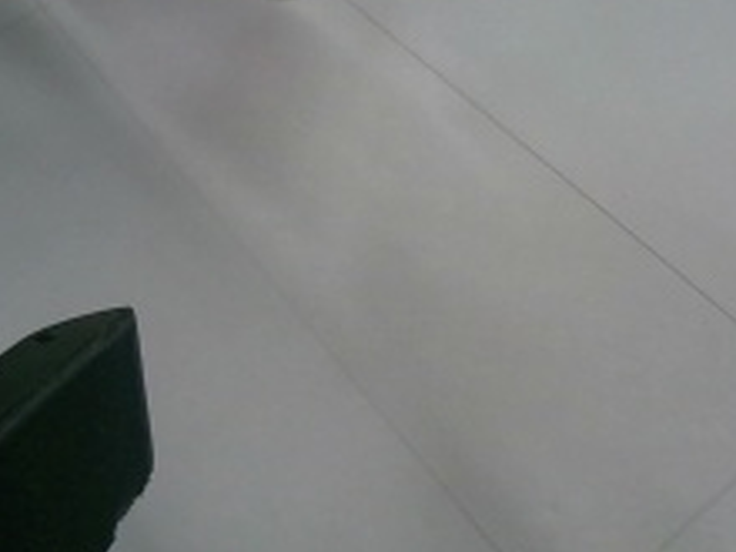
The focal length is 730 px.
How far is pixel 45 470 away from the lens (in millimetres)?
71

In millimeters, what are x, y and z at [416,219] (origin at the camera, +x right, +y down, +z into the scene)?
(16, -18, 232)

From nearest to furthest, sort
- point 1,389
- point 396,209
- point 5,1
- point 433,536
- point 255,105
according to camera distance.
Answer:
point 1,389, point 433,536, point 396,209, point 255,105, point 5,1

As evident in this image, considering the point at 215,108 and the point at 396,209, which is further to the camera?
the point at 215,108

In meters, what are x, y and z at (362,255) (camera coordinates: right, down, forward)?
(-0.001, -0.006, 0.229)

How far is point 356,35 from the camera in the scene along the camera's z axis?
0.914ft

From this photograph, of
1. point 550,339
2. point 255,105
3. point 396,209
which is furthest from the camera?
point 255,105

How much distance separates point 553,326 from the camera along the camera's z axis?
206 millimetres

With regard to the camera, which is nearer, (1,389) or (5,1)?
(1,389)

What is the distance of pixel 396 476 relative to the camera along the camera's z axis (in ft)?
0.633

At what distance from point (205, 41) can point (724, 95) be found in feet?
0.628

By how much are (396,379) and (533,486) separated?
0.158 feet

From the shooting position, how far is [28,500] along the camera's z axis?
0.068 m

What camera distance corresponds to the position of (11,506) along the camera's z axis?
0.066 meters

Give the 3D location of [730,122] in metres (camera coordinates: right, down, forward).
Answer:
(0.120, -0.051, 0.231)

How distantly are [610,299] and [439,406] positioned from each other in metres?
0.059

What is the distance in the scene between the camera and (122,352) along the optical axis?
0.085m

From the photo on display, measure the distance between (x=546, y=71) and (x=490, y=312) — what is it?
0.319ft

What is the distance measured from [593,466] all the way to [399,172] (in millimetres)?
113

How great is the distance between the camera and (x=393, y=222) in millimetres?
233

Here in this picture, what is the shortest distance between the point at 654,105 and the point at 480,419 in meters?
0.125

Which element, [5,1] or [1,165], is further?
[5,1]

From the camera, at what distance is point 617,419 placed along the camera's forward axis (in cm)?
19.0
